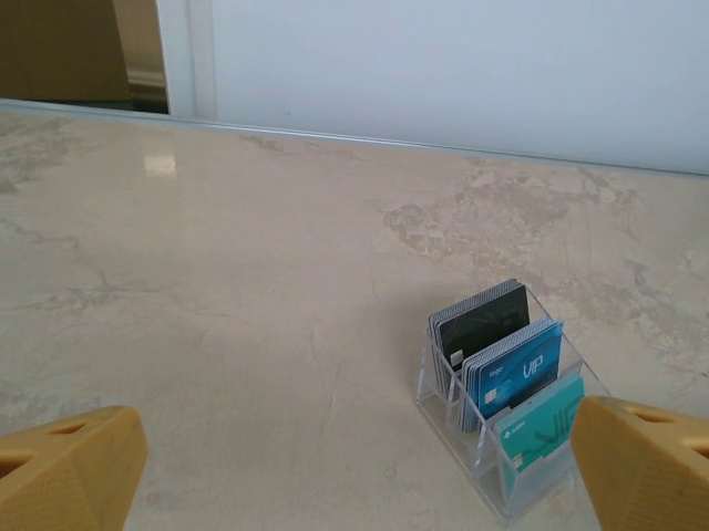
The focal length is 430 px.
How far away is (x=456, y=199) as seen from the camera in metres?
0.506

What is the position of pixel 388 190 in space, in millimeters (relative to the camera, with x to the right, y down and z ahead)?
(44, -82, 496)

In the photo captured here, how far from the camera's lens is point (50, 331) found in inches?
12.07

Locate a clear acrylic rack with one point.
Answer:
(504, 465)

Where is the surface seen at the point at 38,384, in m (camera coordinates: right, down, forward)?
(-0.204, 0.080, 0.279)

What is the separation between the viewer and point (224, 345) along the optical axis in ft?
1.059

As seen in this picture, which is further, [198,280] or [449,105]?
[449,105]

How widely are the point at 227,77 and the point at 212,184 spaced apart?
0.711 ft

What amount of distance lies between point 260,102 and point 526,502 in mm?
565

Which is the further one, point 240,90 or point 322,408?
point 240,90

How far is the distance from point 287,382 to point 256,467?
0.062 metres

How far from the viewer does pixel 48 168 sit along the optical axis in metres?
0.425

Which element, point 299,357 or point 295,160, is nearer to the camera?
point 299,357

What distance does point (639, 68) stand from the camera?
62.1 cm

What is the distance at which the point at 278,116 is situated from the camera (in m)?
0.631

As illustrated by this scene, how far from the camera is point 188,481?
256mm

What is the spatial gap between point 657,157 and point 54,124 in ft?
2.974

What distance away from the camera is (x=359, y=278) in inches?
15.53
